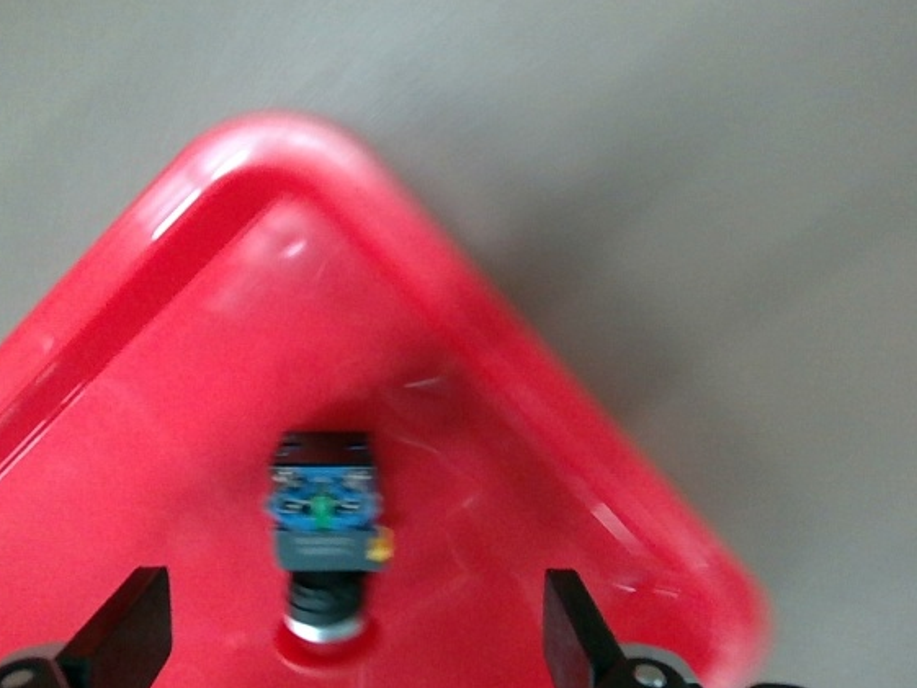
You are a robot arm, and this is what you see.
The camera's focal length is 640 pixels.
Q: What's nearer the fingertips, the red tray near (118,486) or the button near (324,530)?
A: The button
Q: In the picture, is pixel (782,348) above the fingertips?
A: Yes
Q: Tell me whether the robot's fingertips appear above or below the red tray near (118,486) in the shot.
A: Below
